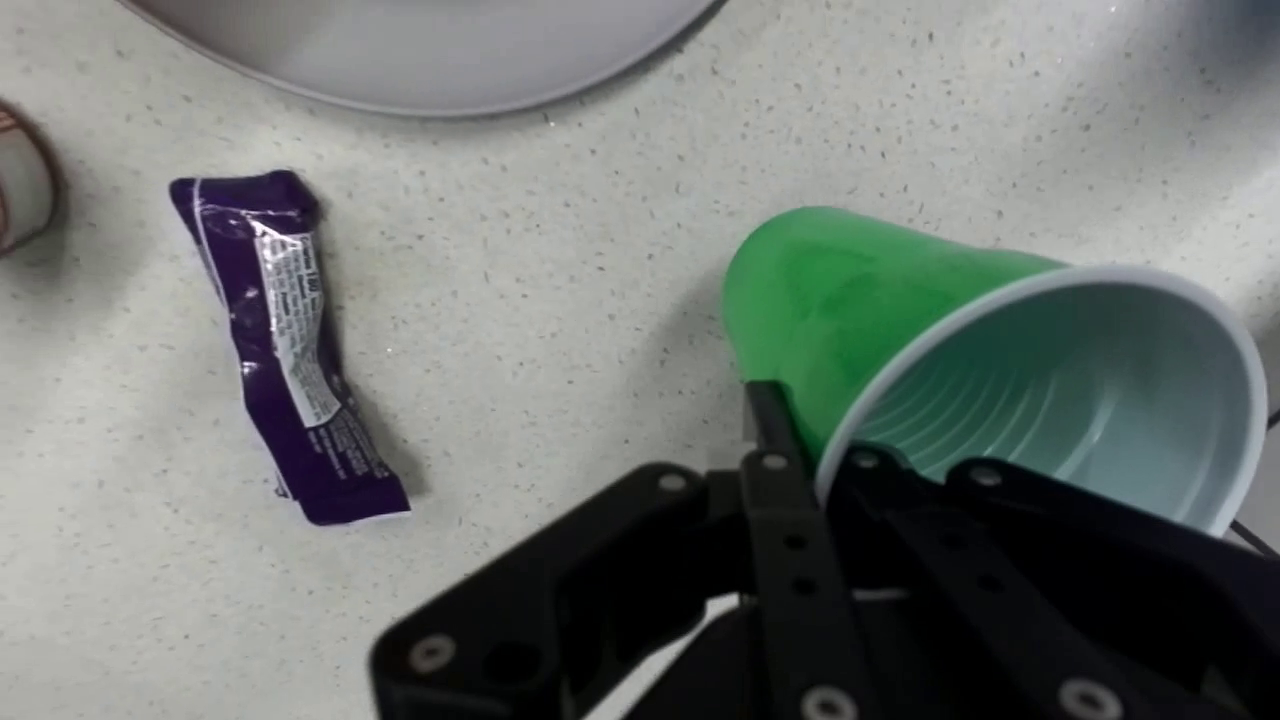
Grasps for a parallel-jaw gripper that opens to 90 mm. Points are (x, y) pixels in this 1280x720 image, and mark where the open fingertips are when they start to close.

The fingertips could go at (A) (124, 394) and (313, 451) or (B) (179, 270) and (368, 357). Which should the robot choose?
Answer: B

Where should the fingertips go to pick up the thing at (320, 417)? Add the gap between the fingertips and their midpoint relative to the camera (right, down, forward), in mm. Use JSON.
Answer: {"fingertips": [[199, 346], [389, 328]], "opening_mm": 70, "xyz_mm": [-134, -6, 279]}

